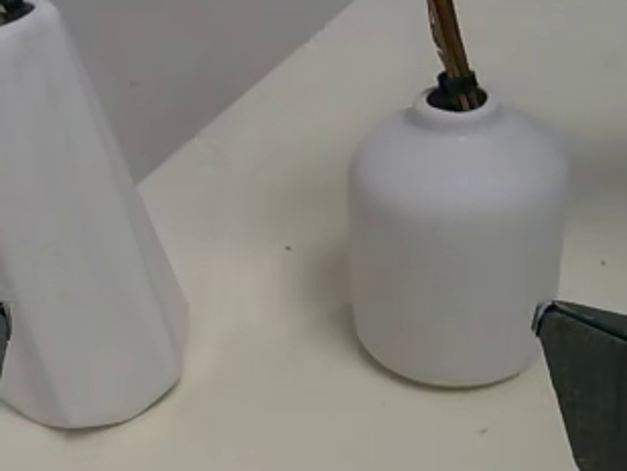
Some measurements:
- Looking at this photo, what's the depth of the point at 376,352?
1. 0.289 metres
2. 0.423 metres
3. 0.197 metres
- 1. 0.289 metres
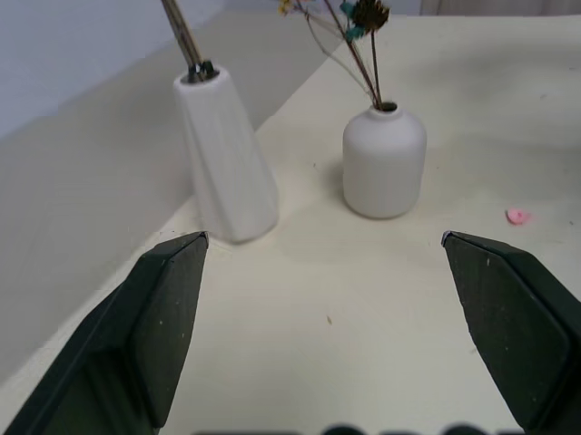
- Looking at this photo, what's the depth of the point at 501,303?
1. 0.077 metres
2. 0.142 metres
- 1. 0.077 metres
